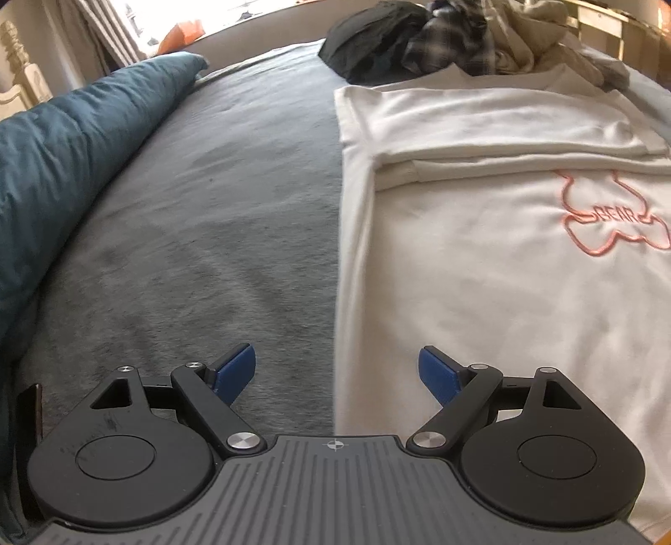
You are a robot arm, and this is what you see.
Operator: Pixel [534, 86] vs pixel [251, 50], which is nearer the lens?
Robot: pixel [534, 86]
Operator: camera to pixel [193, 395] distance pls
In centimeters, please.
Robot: 7.9 cm
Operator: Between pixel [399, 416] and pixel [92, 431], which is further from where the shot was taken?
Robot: pixel [399, 416]
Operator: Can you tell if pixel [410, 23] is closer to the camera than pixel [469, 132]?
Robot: no
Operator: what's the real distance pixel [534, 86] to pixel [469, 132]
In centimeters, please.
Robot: 19.8 cm
